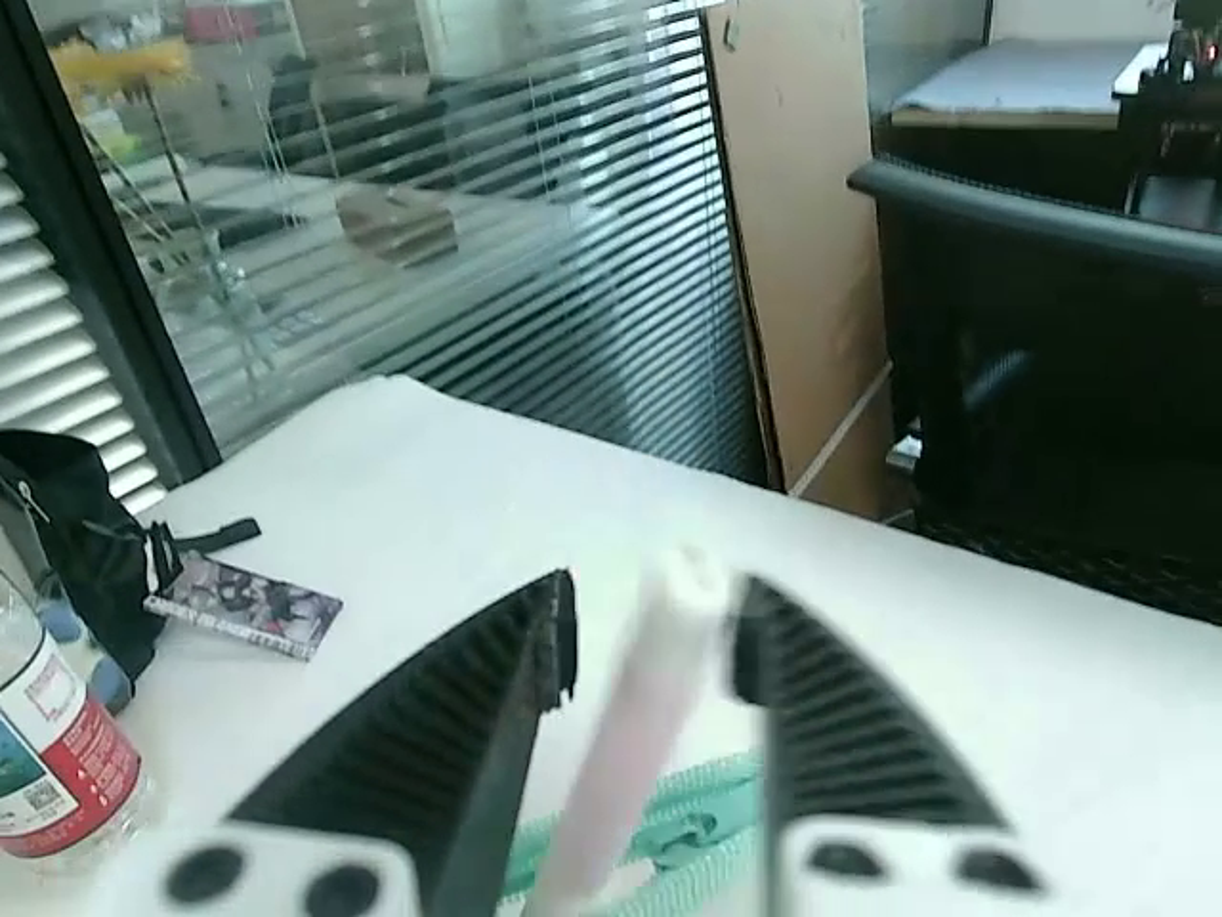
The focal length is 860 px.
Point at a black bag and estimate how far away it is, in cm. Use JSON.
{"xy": [77, 535], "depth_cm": 44.5}
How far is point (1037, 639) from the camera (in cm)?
45.2
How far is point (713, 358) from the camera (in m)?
1.20
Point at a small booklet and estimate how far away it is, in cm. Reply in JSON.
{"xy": [245, 602], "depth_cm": 51.7}
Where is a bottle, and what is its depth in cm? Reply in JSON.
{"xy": [48, 747], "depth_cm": 35.2}
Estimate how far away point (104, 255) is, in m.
0.59
